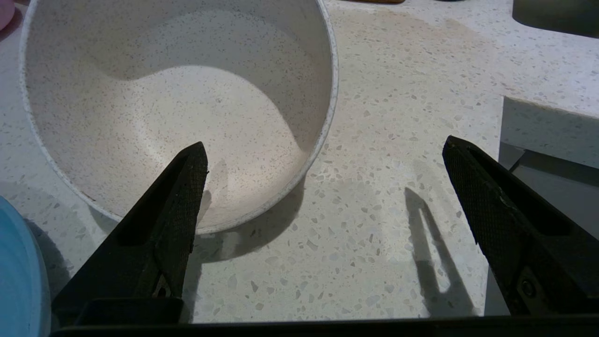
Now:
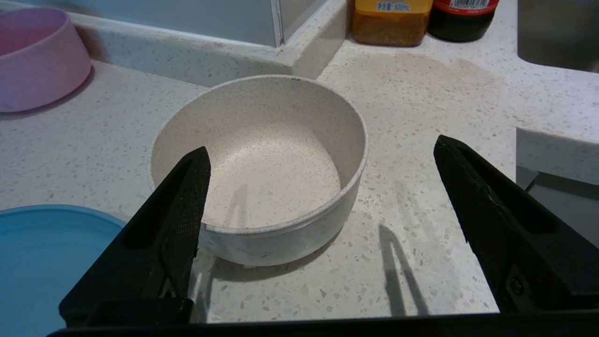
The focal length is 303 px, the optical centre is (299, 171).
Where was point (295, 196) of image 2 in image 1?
[236, 168]
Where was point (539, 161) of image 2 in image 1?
[527, 137]
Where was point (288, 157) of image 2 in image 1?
[234, 122]
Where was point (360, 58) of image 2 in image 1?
[333, 14]
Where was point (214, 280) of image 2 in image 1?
hidden
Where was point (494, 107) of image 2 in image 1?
[481, 73]
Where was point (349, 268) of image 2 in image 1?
[291, 256]
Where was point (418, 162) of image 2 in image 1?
[387, 132]
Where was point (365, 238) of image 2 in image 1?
[315, 219]
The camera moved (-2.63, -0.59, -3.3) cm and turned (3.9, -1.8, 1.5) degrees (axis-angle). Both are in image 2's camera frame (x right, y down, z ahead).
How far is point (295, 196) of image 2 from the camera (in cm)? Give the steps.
In image 1: (236, 168)
Lens distortion: small
With the camera's turn undone = (236, 168) rotated by (-3.9, 1.8, -1.5) degrees = (246, 190)
Shift in x = 246 - 295 = -49 px
Pixels from centre = 246 - 299 = -53 px
Depth = (focal length * move right - pixels from centre * move ahead) / shift = (303 * (-2.63) - (-53) * (-3.3)) / (-49) = (-796.89 - 174.9) / (-49) = -971.79 / (-49) = 19.8 cm
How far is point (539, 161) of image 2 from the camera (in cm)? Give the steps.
In image 1: (527, 137)
Lens distortion: small
With the camera's turn undone = (527, 137) rotated by (-3.9, 1.8, -1.5) degrees = (540, 151)
Shift in y = 151 - 161 = -10 px
Pixels from centre = 151 - 171 = -20 px
Depth = (focal length * move down - pixels from centre * move ahead) / shift = (303 * (-0.59) - (-20) * (-3.3)) / (-10) = (-178.77 - 66) / (-10) = -244.77 / (-10) = 24.5 cm
